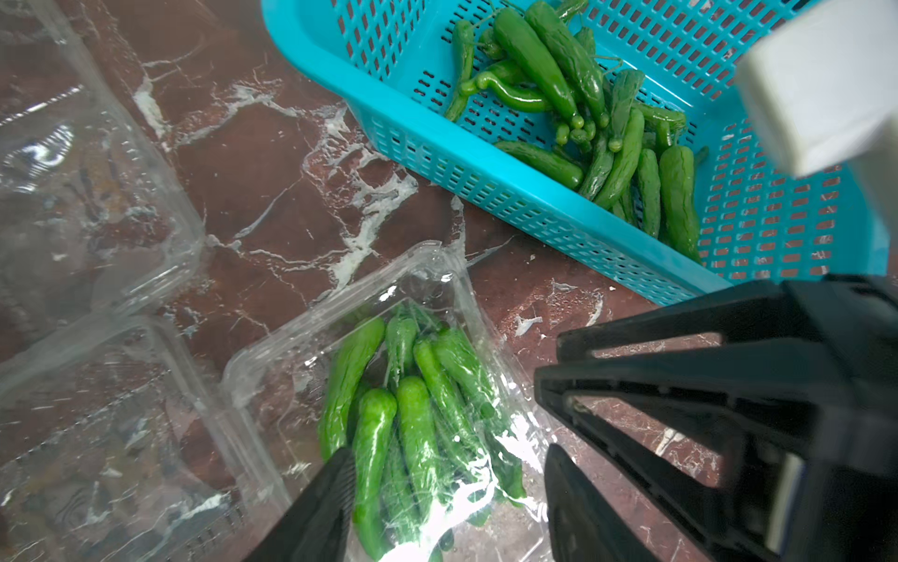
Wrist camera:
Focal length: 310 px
Q: Does the green pepper near (566, 172) lie left or right of the jaws? Use a full sentence.
A: For alignment with the green pepper near (566, 172), the direction of travel is right.
Q: Before approaching the teal basket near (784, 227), how far must I move horizontally and vertically to be lined up? Use inches. Use a full sentence.
A: Lining up the fingers on the teal basket means moving them 9.3 inches right and 0.8 inches up.
Q: Suppose you drive the end effector forward by 5 inches. Would you still come up short of the teal basket?
A: yes
Q: How much more forward travel do the fingers need to be level with the green pepper near (566, 172)? Use inches. Use a full sentence.
A: Along where the gripper points, the separation between its tips and the green pepper near (566, 172) is 7.6 inches.
